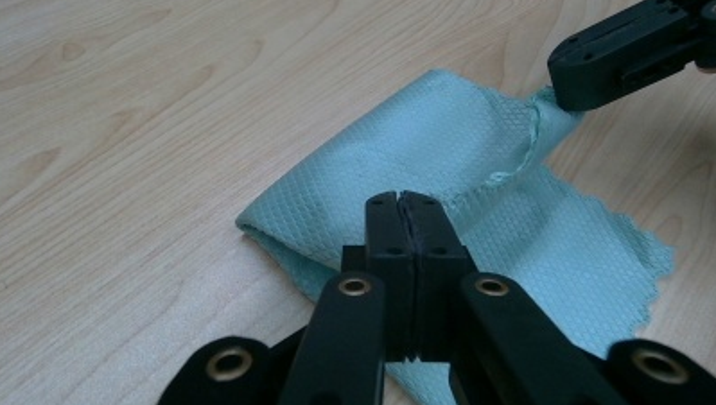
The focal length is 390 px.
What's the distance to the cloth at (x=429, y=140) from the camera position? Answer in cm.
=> 14.8 cm.
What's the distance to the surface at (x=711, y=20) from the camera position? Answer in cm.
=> 11.3 cm.
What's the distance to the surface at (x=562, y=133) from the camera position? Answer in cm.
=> 14.2 cm.
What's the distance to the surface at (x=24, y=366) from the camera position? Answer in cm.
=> 12.8 cm.
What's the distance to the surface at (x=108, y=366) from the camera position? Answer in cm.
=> 13.0 cm.
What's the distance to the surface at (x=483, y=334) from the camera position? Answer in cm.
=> 6.0 cm.
